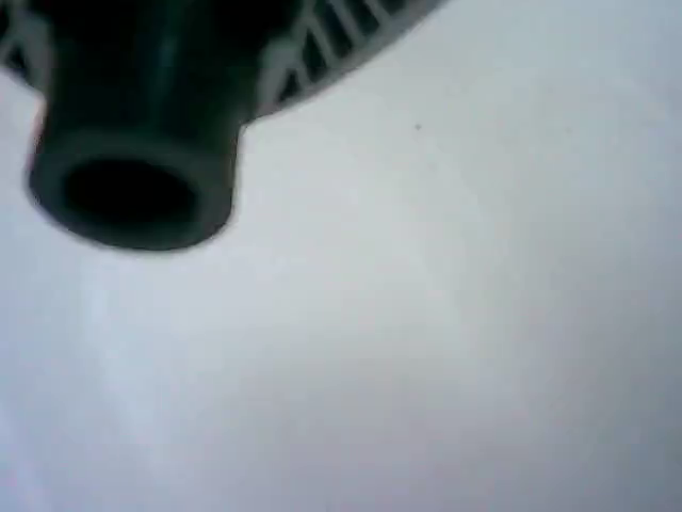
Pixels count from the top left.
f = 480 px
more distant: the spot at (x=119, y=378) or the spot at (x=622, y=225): the spot at (x=119, y=378)
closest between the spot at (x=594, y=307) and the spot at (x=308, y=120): the spot at (x=308, y=120)
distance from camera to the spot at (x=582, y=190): 185 mm
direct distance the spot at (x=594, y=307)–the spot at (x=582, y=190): 56 mm
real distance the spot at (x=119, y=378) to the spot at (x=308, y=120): 147 mm
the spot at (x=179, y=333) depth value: 210 mm
